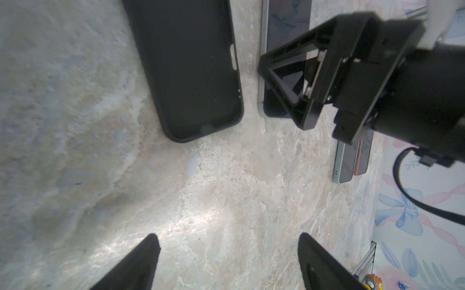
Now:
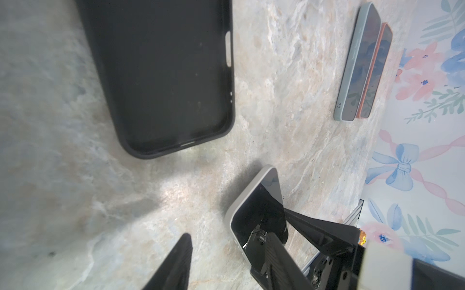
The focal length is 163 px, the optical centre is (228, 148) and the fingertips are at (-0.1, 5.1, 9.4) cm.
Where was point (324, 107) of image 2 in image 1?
[323, 176]
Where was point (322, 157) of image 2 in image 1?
[326, 214]
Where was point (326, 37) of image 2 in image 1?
[319, 131]
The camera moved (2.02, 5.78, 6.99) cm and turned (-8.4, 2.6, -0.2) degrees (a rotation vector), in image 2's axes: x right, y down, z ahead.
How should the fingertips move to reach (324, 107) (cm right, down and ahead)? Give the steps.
Match in image 1: (323, 176)
Lens distortion: small, but non-square pixels can throw off triangulation
Depth by eye: about 22.8 cm
Right of the camera: about 13.5 cm
Down from the camera: about -5.4 cm
From the fingertips = (right, down, depth) - fingertips = (13.5, -5.4, 22.8) - (-0.1, 5.1, 9.4) = (13.6, -10.5, 13.4) cm
Between the fingers? no
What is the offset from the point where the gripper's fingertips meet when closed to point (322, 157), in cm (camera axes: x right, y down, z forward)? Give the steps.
Match in image 1: (326, 214)
Lens distortion: small, but non-square pixels can throw off triangulation
Depth by eye: about 26.7 cm
Right of the camera = (x - centre x) * depth / focal length = (322 - 228) * 26.7 / 163 = 15.4 cm
Down from the camera = (y - centre y) * depth / focal length = (157 - 148) * 26.7 / 163 = 1.5 cm
From the fingertips = (right, down, depth) - fingertips = (15.4, 1.5, 26.7) - (-0.1, 5.1, 9.4) = (15.5, -3.6, 17.3) cm
Between the fingers? no
